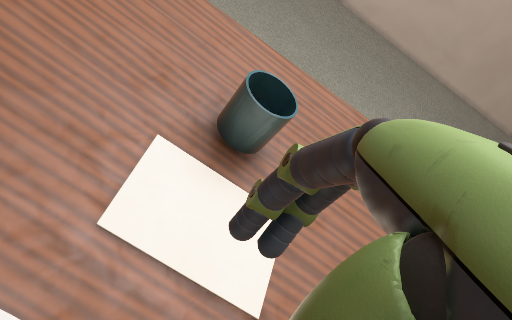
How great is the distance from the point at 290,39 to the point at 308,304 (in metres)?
2.471

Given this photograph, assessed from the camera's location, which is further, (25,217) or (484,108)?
(484,108)

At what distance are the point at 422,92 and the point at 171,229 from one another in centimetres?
289.5

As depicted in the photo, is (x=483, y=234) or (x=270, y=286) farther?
(x=270, y=286)

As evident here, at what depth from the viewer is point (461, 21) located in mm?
3026

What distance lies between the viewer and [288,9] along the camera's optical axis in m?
2.653

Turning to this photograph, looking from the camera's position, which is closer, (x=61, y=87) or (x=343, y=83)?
(x=61, y=87)

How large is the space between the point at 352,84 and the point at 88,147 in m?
2.264

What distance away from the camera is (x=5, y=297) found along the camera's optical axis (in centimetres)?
32.7

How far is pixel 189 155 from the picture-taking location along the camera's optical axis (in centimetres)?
49.6

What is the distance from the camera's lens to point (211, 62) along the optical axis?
0.617 meters

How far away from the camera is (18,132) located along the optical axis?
0.405 meters

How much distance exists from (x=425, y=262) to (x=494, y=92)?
3.639 meters

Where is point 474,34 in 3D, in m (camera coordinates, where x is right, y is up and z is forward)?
(1.445, 0.830, 3.058)

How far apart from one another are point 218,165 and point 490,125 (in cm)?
335.9

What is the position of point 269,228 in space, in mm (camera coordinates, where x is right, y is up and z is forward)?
(7, -33, 223)

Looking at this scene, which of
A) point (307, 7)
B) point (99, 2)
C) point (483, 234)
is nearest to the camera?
point (483, 234)

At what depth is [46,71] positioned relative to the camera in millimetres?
460

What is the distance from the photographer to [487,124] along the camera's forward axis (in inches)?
131.84

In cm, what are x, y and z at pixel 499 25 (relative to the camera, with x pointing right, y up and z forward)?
(157.1, 86.8, 298.4)

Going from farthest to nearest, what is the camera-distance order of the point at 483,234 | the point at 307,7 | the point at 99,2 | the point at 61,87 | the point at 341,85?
the point at 307,7 > the point at 341,85 > the point at 99,2 > the point at 61,87 > the point at 483,234

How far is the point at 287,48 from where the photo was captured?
2.387m

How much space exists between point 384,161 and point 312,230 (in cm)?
44.3
